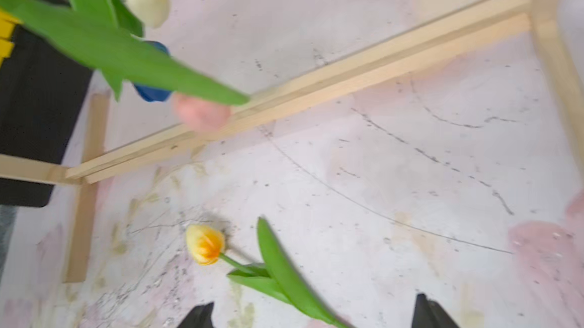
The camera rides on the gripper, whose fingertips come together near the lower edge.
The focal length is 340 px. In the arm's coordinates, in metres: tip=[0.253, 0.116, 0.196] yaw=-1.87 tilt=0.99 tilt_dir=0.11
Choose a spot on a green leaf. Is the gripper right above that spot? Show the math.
Green leaf: pixel (282, 272)
Spot straight below the gripper: (443, 302)
Offset right in the picture ~ -0.131 m
Offset up in the picture ~ 0.019 m
Picture right, in the arm's axes = (cos(yaw), sin(yaw)) = (cos(-1.87), sin(-1.87)) = (-0.295, -0.956)
Picture up, in the arm's axes = (-sin(yaw), cos(yaw)) = (0.956, -0.295)
Move = offset right * picture right + offset up * picture up = -0.131 * (-0.295, -0.956) + 0.019 * (0.956, -0.295) = (0.057, 0.120) m
Target = tip + move = (0.253, 0.116) + (0.057, 0.120) = (0.310, 0.236) m
Length of the move = sqrt(0.057**2 + 0.120**2) = 0.133 m
Lined up (within 0.02 m)? 0.133 >= 0.02, so no
